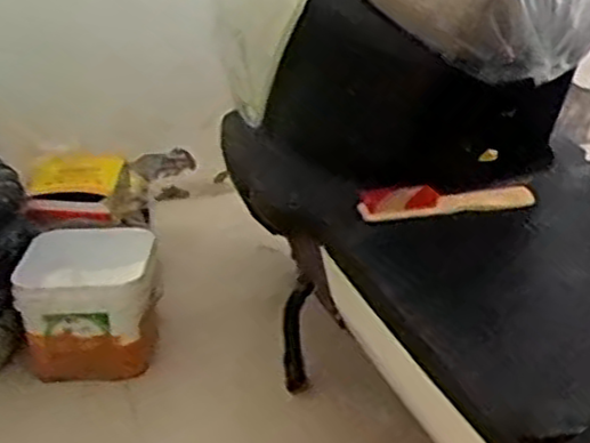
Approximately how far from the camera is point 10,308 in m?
1.305

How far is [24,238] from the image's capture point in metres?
1.351

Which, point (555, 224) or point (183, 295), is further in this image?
point (183, 295)

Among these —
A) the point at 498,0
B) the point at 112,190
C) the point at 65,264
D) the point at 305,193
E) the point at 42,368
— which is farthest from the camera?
the point at 112,190

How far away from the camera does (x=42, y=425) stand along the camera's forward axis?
4.016ft

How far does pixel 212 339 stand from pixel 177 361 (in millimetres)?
75

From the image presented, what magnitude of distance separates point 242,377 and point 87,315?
0.940 feet

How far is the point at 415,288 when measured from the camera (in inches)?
40.11

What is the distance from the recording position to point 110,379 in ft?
4.422

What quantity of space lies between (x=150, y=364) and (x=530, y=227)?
66.0 centimetres

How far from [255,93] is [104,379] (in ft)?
1.687

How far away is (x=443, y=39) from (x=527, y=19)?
0.089 metres

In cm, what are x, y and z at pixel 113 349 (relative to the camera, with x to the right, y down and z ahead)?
(-28.3, 20.1, 132.6)

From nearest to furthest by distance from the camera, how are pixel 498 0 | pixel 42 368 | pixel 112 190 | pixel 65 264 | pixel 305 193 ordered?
pixel 498 0, pixel 305 193, pixel 42 368, pixel 65 264, pixel 112 190

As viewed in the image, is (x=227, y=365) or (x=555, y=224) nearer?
(x=555, y=224)

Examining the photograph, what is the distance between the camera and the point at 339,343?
4.309 ft

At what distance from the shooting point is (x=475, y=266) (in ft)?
3.402

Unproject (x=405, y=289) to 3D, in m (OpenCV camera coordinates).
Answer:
(0.134, 0.082, 1.012)

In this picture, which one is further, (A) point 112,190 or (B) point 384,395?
(A) point 112,190

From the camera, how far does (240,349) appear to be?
4.756 feet

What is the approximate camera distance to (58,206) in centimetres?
142.8

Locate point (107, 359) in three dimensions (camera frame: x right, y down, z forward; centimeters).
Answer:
(-29.3, 21.6, 133.1)

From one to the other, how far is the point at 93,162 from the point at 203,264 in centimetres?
27.1
